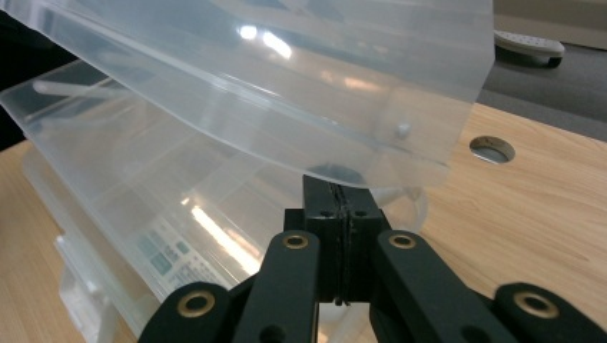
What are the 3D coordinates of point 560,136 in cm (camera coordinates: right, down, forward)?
(31.9, -4.3, 38.2)

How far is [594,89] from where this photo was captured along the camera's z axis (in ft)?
4.603

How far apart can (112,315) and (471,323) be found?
22.6 centimetres

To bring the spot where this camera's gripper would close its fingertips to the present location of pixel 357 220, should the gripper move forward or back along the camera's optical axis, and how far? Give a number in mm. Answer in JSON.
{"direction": "back", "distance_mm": 31}

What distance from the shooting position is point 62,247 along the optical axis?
0.693 ft

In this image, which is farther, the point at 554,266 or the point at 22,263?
the point at 22,263

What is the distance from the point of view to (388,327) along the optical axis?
0.070 meters

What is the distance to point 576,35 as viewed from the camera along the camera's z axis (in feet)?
3.480

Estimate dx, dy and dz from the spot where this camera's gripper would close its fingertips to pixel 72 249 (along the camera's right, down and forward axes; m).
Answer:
(-0.166, 0.047, 0.098)

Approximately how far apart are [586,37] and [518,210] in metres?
1.154

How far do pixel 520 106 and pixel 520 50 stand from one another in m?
0.411

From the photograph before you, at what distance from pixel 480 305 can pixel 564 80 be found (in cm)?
192.1

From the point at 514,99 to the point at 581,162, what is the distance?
1.286 metres

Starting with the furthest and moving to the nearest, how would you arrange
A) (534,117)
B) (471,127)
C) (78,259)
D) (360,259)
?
(534,117) → (471,127) → (78,259) → (360,259)

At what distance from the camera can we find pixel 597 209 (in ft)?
1.006

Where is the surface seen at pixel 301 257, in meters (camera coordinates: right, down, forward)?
(0.000, 0.019, 0.068)

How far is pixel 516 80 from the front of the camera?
1507mm

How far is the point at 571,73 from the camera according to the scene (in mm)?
1505

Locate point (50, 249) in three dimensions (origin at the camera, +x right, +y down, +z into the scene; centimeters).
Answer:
(-27.1, 8.4, 33.2)

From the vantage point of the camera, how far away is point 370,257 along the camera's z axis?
0.273 feet

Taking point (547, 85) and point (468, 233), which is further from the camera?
point (547, 85)

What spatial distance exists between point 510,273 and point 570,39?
1.231 metres

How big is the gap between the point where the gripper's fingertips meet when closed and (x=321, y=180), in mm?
9

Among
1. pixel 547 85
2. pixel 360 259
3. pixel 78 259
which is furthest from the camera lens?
pixel 547 85

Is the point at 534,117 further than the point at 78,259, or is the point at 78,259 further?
the point at 534,117

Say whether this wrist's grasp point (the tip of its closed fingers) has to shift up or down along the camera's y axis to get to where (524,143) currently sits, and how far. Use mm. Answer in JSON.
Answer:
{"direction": "up", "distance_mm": 41}

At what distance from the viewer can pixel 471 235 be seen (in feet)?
0.981
